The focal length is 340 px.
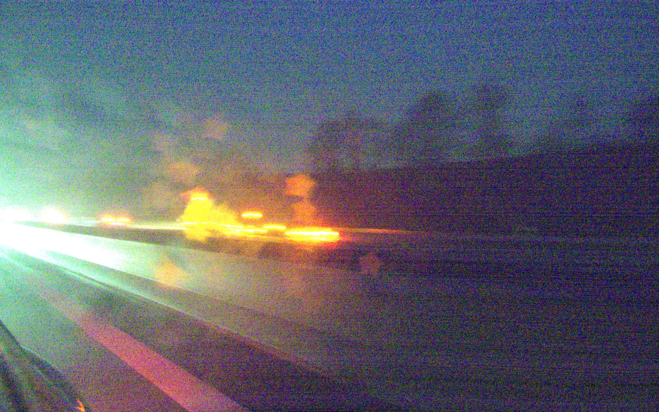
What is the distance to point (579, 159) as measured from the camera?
94.3 feet

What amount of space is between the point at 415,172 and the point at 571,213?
52.0 ft

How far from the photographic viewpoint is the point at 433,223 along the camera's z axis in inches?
1197

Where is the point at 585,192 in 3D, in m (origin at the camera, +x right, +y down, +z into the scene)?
(20.23, -0.94, 26.54)

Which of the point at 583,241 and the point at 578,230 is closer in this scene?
the point at 583,241

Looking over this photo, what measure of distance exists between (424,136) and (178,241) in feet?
102

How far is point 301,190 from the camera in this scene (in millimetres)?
49480

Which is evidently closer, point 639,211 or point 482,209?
point 639,211

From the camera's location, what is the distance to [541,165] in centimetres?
3047

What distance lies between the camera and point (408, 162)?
42177mm

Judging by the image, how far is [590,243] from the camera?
1983 cm

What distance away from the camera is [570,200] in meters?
25.8

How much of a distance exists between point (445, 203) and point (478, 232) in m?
5.65

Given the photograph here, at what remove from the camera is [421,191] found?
115ft

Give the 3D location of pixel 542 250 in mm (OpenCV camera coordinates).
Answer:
(13575, 2780, 21336)

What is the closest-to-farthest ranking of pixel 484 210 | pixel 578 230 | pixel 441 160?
pixel 578 230 → pixel 484 210 → pixel 441 160

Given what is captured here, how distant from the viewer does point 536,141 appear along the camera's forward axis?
112ft

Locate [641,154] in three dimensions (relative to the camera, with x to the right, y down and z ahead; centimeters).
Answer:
(2438, -379, 2635)

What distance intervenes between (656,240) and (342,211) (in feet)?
86.7

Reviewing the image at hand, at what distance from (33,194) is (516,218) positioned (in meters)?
28.6

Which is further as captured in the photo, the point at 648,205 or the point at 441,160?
the point at 441,160

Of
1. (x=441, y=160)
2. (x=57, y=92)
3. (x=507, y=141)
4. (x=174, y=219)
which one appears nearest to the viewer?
(x=57, y=92)

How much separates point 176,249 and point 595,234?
83.8 feet
